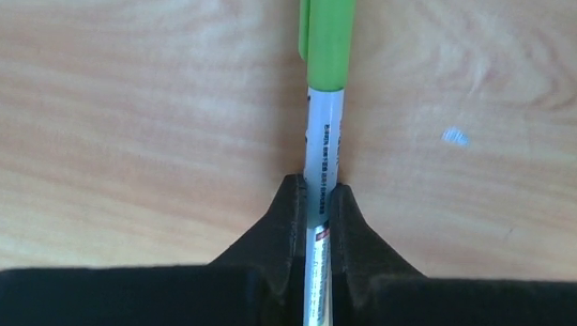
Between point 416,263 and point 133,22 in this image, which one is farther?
point 416,263

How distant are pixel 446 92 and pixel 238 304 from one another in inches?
4.42

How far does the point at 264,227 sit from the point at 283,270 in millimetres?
24

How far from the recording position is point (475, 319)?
0.106ft

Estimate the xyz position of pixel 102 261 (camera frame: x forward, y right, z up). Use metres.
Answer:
(0.175, -0.067, -0.035)

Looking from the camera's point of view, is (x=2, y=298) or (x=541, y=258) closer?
(x=2, y=298)

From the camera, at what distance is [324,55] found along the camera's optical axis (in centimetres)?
11.7

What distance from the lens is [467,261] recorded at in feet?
0.538

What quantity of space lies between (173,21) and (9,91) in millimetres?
57

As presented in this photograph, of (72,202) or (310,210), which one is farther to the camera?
(72,202)

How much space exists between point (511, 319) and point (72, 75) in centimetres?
13.8

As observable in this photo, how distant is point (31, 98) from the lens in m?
0.143

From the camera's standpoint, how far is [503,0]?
0.118 meters

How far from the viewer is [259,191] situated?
0.155 m

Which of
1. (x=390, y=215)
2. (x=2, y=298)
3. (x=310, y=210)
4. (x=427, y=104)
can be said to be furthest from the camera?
(x=390, y=215)

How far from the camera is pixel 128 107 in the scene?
14.2cm

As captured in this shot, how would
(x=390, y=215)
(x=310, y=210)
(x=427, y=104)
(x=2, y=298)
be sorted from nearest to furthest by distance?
(x=2, y=298) → (x=310, y=210) → (x=427, y=104) → (x=390, y=215)

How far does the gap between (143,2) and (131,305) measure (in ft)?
0.360

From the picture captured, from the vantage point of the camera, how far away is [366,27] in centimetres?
12.4

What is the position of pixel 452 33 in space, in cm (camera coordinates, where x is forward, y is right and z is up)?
(12.3, 4.6, 3.6)

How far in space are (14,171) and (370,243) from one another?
125 millimetres

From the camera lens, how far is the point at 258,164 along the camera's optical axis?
0.490 ft

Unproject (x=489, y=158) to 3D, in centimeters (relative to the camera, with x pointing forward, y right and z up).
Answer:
(14.2, 6.4, 0.1)
